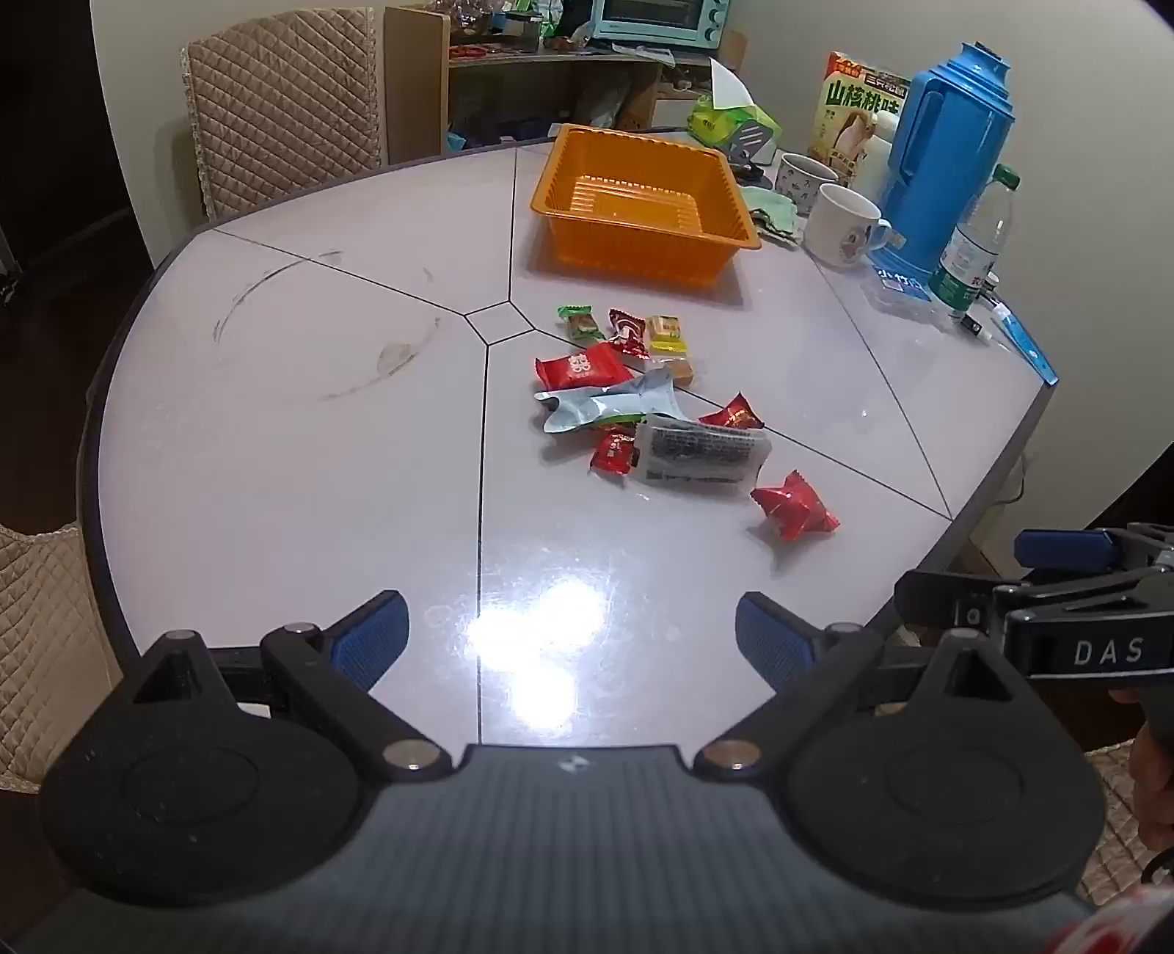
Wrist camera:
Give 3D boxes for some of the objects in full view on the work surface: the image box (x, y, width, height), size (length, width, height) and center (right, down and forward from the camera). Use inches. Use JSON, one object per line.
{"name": "red candy wrapper", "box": [751, 470, 88, 71], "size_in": [2.3, 1.9, 1.5], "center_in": [5.6, 0.9, 13.8]}
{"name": "red candy wrapper", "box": [536, 343, 96, 48], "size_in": [2.4, 1.4, 1.2], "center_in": [-0.1, -2.8, 15.7]}

